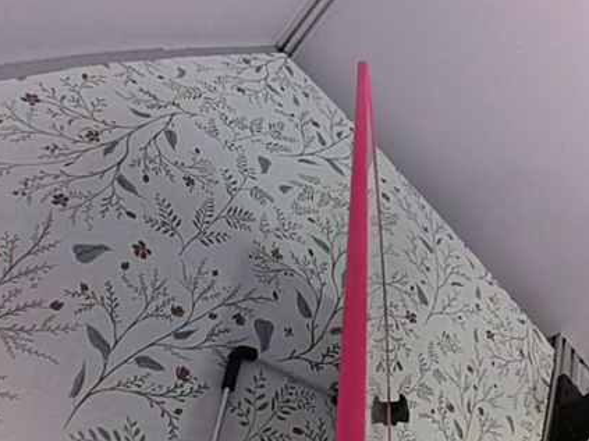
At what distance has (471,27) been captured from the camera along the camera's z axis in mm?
674

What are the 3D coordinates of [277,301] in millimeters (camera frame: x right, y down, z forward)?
(-16, 74, 434)

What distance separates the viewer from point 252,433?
330mm

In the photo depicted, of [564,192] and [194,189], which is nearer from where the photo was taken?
[194,189]

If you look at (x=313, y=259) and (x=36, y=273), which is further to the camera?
(x=313, y=259)

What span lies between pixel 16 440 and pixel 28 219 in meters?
0.17

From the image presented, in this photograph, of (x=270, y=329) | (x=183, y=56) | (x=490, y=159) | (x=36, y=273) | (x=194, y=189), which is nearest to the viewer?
(x=36, y=273)

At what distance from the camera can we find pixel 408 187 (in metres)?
0.75

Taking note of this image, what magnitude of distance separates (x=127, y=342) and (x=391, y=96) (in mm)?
622

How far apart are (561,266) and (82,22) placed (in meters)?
0.78

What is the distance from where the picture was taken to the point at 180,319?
36.2cm

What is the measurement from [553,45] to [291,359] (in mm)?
593

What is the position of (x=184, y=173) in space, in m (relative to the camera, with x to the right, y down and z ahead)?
(-0.111, -0.048, 0.469)

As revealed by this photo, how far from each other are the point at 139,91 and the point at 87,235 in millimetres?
219

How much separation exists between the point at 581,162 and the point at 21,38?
2.520 feet

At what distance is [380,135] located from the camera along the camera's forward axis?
81.8 centimetres

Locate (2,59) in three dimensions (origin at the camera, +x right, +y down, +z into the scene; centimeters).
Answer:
(-30.5, -16.6, 41.1)

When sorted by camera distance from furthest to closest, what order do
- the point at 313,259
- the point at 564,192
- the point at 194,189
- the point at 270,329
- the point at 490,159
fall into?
the point at 490,159 > the point at 564,192 > the point at 313,259 > the point at 194,189 > the point at 270,329

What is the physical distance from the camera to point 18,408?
247mm

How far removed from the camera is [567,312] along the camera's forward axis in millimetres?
721

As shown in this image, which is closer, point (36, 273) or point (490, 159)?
point (36, 273)

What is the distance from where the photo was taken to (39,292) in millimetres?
305

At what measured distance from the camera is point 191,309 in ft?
1.22
